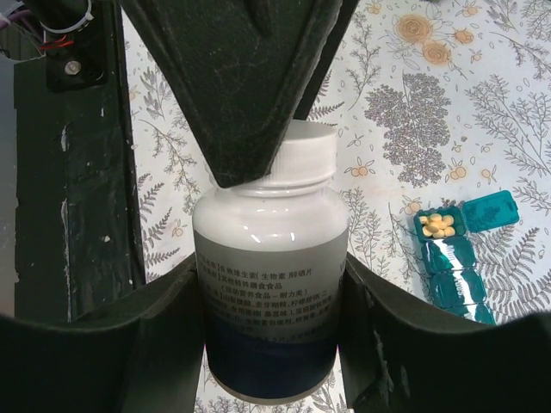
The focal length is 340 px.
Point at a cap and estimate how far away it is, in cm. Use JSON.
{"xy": [305, 161], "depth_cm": 8.8}
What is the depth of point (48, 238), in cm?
34.4
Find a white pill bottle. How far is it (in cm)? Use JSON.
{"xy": [270, 234], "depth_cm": 8.9}
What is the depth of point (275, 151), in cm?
8.0
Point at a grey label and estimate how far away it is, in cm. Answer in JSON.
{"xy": [280, 297], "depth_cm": 9.4}
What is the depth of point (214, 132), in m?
0.076
